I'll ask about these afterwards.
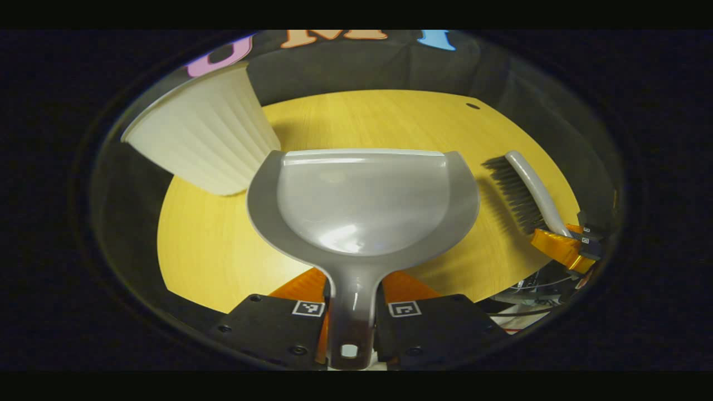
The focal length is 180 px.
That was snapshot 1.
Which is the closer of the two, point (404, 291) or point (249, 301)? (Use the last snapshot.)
Point (249, 301)
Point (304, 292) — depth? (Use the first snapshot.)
8.8cm
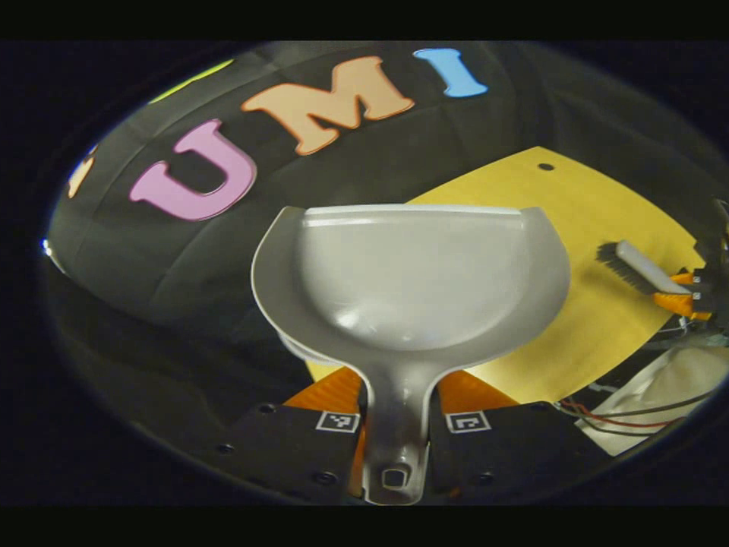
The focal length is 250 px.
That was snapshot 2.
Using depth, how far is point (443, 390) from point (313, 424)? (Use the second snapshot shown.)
6.1cm
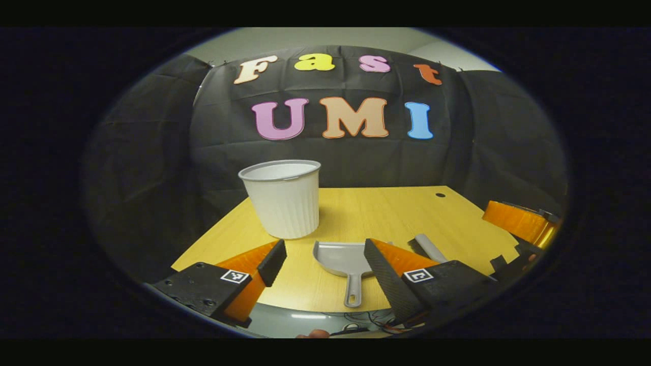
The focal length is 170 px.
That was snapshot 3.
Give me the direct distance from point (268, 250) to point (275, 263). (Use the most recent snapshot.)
1.2cm
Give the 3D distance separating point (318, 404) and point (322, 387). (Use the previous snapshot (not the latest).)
1.4cm
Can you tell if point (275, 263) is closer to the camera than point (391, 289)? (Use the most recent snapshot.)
Nope
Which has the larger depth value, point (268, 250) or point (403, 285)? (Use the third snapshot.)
Point (268, 250)
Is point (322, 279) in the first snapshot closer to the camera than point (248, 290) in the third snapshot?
Nope
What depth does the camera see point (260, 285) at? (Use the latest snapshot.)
7.6cm
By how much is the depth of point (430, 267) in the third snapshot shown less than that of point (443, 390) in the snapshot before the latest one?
2.8cm
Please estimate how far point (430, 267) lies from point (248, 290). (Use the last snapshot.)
10.2cm
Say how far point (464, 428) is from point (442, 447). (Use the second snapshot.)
1.2cm
